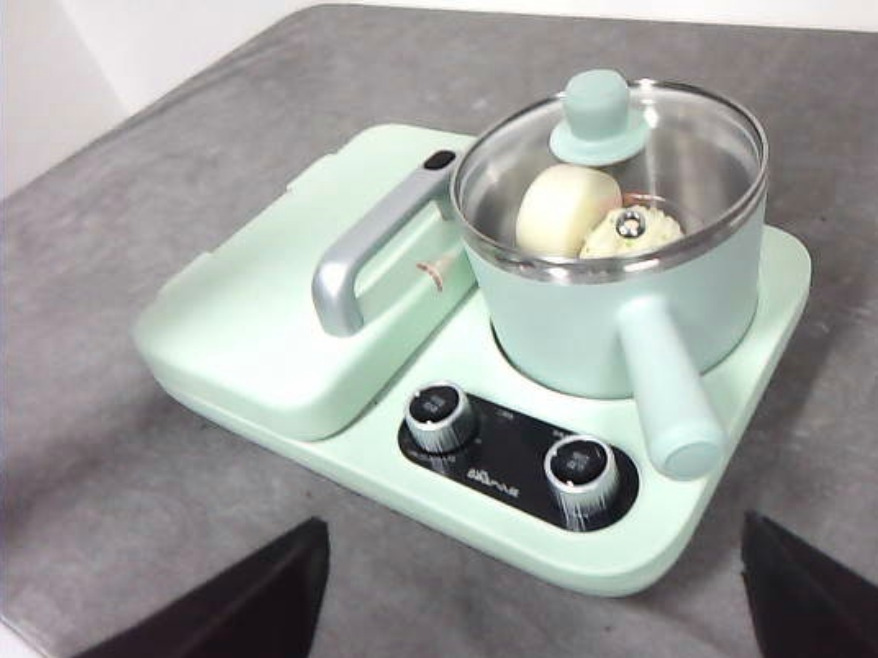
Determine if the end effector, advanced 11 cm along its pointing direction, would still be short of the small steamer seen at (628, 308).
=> Yes
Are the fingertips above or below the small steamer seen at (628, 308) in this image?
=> Below
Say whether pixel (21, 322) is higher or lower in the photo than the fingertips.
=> Higher
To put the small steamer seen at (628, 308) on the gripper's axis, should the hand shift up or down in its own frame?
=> Down
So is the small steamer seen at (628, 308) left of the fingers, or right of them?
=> Right
